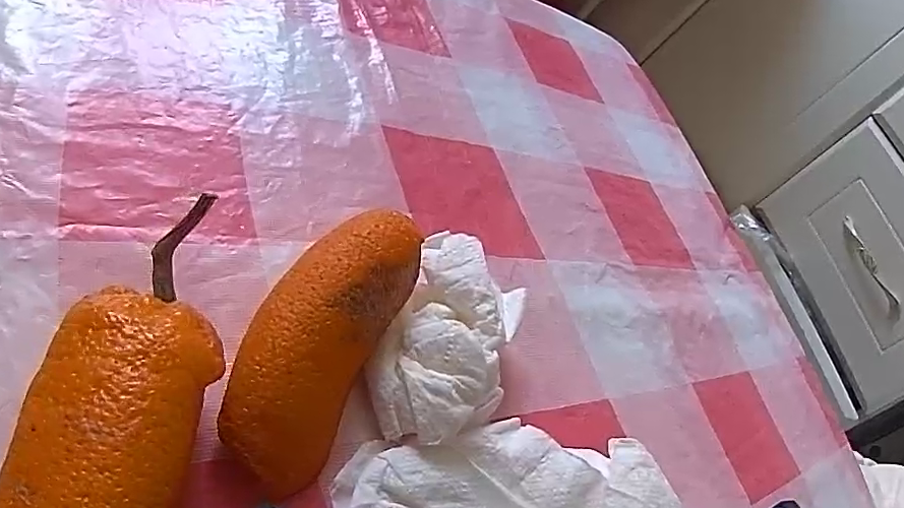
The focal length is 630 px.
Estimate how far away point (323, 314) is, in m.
0.13
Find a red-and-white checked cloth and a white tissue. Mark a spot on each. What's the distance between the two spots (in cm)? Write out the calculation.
Red-and-white checked cloth: at (180, 49), depth ≈ 16.8 cm
White tissue: at (434, 365), depth ≈ 15.1 cm
Offset in the image plane ≈ 13.7 cm
Depth offset = 16.8 − 15.1 = 1.7 cm
Straight-line distance = √(offset in the image plane² + depth offset²) = √(13.7² + 1.7²) = 13.8 cm
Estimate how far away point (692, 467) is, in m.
0.22
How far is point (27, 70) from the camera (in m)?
0.13
